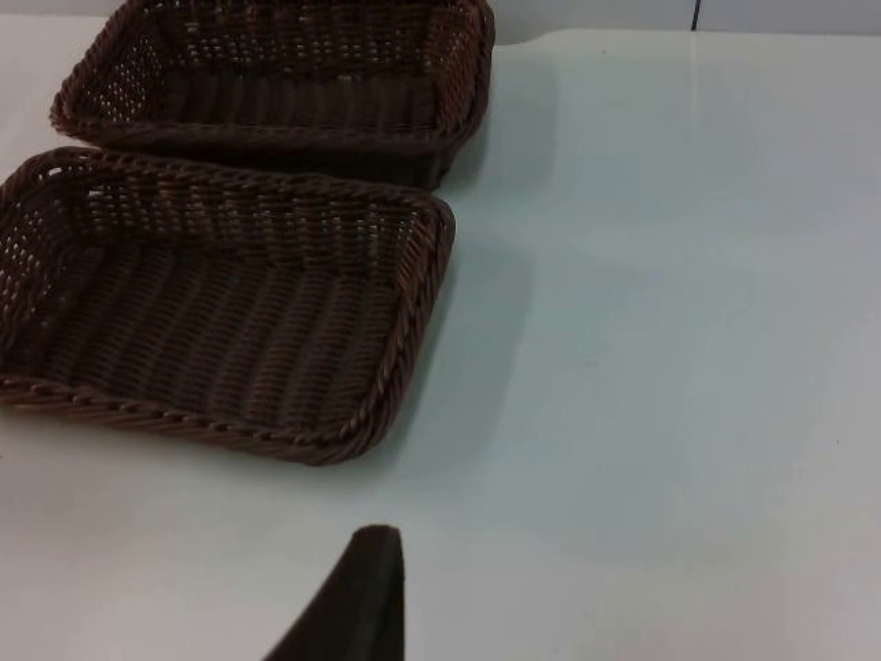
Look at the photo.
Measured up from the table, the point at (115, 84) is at 0.05 m.
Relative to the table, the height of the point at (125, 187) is 0.05 m.
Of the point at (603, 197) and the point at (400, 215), the point at (603, 197) is lower.
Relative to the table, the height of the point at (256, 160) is 0.05 m.
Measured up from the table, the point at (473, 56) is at 0.06 m.
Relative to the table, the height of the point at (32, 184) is 0.06 m.
